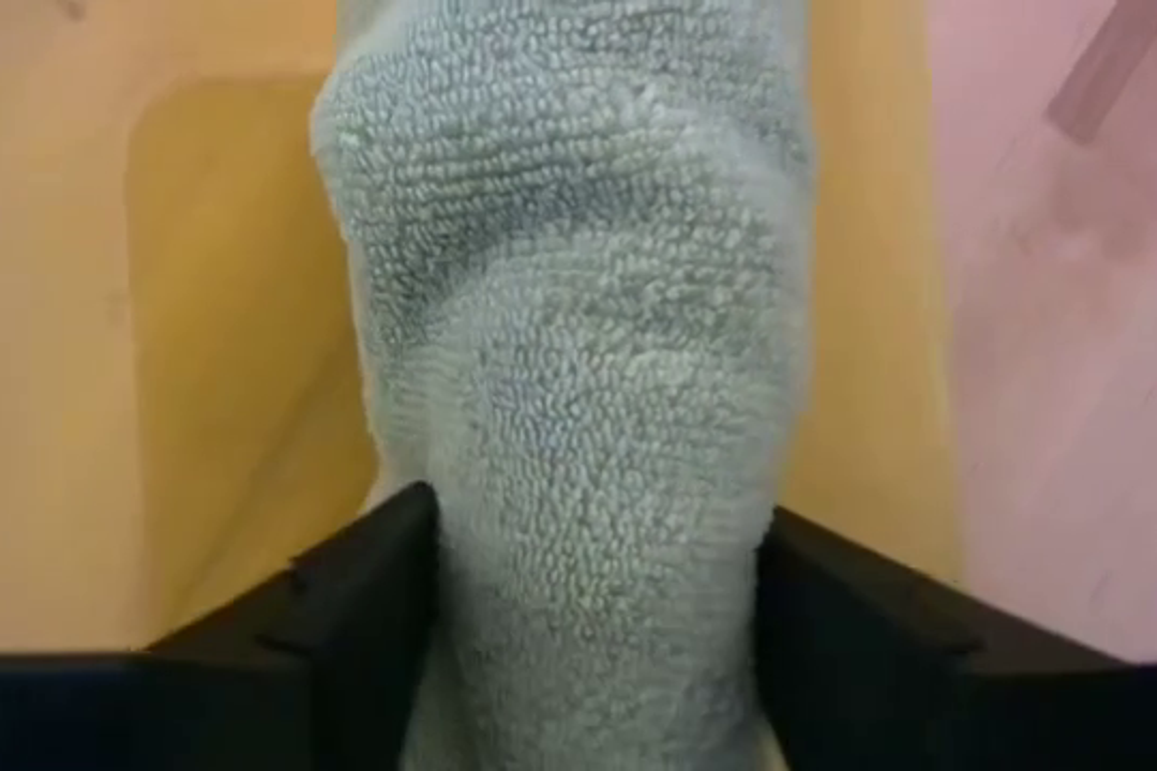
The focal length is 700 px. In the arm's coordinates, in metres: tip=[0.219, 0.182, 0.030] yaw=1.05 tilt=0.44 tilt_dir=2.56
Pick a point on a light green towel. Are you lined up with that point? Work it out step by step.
Light green towel: pixel (575, 386)
Going straight down, the gripper lands at: (577, 512)
Offset right in the image ≈ -0.003 m
Offset up in the image ≈ 0.017 m
Image right, in the arm's axes = (cos(yaw), sin(yaw)) = (cos(1.05), sin(1.05)) = (0.498, 0.867)
Image up, in the arm's axes = (-sin(yaw), cos(yaw)) = (-0.867, 0.498)
Move = offset right × image right + offset up × image up = -0.003 × (0.498, 0.867) + 0.017 × (-0.867, 0.498) = (-0.016, 0.006) m
Goal = tip + move = (0.219, 0.182) + (-0.016, 0.006) = (0.203, 0.188) m
Distance to move = √((-0.016)² + 0.006²) = 0.017 m
Lined up (within 0.02 m)? 0.017 < 0.02, so yes
